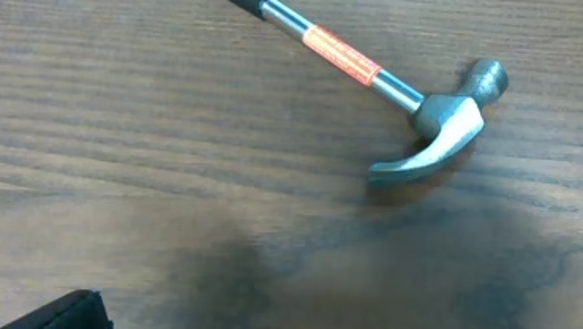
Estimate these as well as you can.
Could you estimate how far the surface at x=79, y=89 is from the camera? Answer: 22.0 cm.
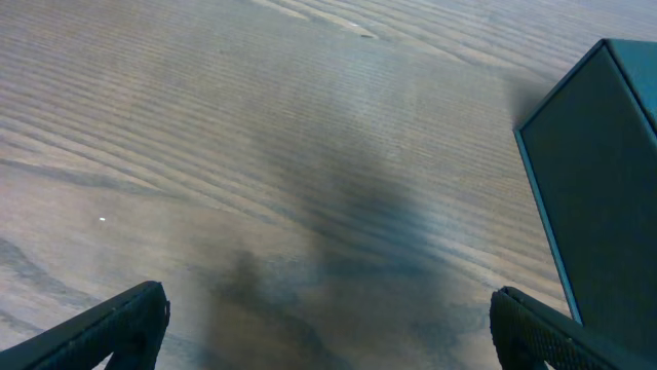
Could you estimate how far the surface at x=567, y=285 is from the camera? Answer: 18.7 cm.
